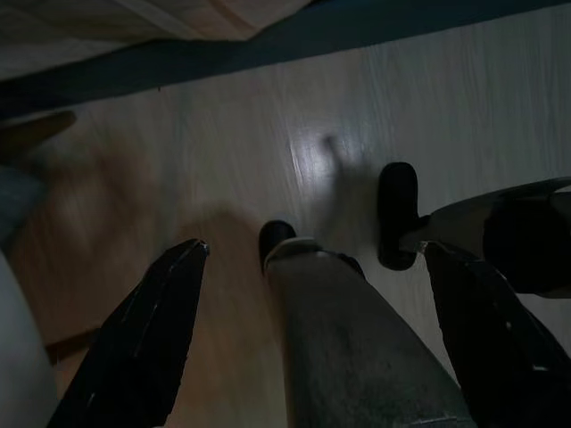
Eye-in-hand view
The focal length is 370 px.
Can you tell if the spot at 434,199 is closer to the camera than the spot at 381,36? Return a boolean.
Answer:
false
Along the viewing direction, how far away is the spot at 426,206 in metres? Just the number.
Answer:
0.649
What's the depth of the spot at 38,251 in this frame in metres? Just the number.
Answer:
0.589
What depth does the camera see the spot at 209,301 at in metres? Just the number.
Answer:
0.635
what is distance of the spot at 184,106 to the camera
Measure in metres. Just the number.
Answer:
0.589
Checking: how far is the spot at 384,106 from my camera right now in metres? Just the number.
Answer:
0.624
